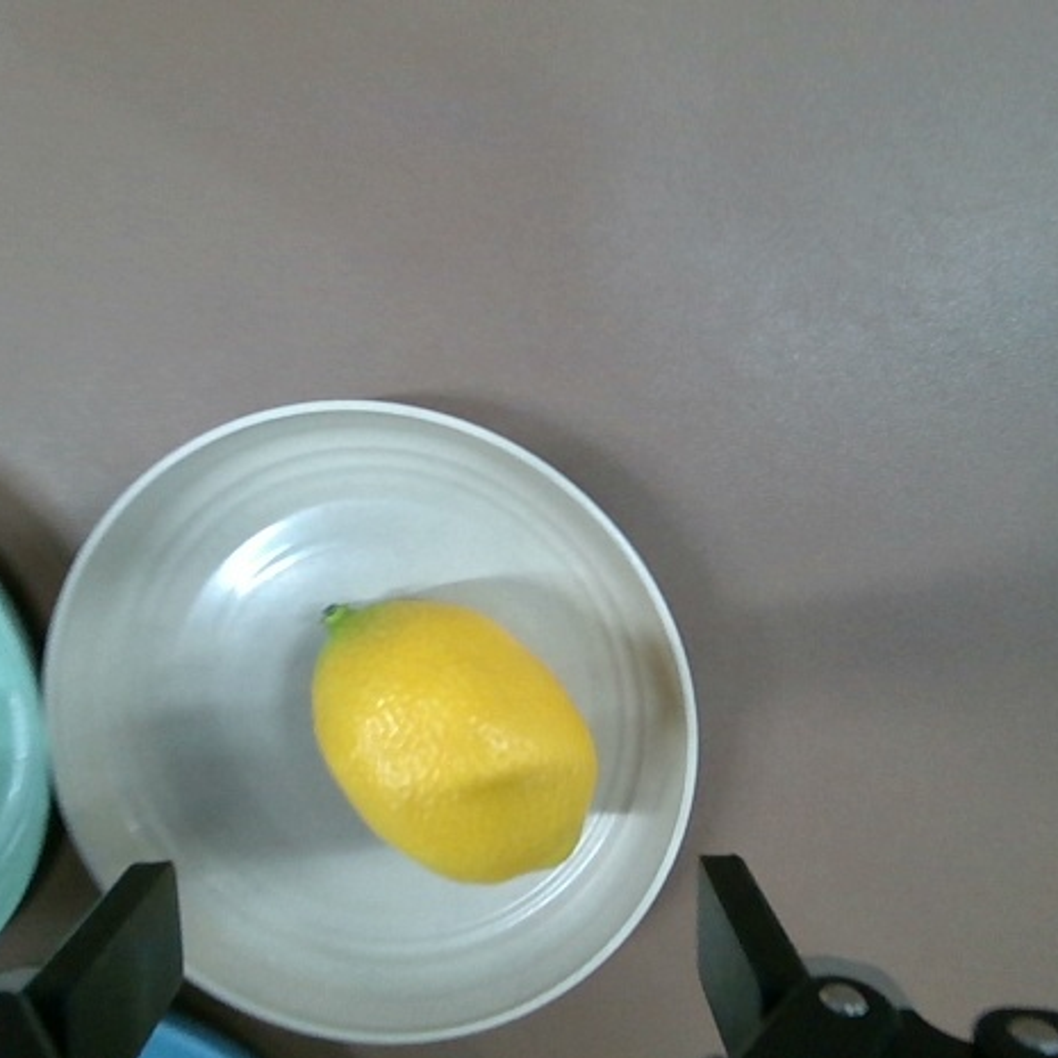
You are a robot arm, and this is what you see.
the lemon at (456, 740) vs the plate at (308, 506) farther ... The plate
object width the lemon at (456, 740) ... 7.1 cm
